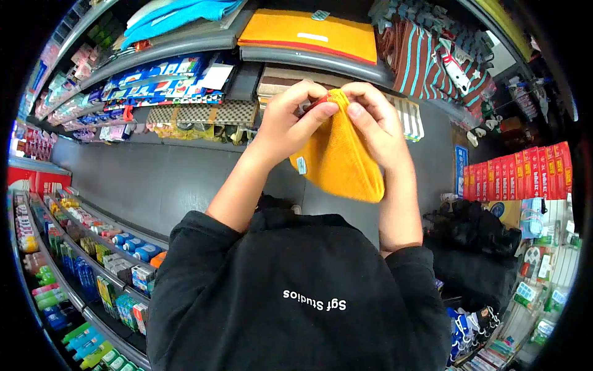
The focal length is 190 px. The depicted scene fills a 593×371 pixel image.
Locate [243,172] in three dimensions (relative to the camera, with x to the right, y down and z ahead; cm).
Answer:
(-7.4, -2.5, 25.2)

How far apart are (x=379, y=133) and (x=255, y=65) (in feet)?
2.016

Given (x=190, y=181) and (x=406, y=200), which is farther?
(x=190, y=181)

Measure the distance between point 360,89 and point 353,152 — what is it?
0.079m

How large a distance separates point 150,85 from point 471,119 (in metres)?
2.976

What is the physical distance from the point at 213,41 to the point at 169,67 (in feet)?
0.801

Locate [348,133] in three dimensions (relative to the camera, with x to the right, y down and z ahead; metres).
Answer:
(0.059, -0.067, 0.207)

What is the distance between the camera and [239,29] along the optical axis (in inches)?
12.84

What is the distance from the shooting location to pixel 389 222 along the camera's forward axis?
0.294 metres

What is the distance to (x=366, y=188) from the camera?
257mm

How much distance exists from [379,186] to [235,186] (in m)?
0.209

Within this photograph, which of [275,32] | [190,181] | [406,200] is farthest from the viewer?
[190,181]

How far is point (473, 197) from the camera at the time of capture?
1.321 meters

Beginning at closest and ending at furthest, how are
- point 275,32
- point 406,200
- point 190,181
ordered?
point 406,200, point 275,32, point 190,181

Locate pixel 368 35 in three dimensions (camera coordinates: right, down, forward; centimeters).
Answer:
(19.6, -43.0, 36.6)

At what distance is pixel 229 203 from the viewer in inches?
10.77

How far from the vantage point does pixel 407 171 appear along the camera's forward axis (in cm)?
22.7

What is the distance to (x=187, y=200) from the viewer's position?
61.06 inches

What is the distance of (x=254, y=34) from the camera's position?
1.132 feet

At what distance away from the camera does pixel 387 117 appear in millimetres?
191

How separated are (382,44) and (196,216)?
1.909 ft
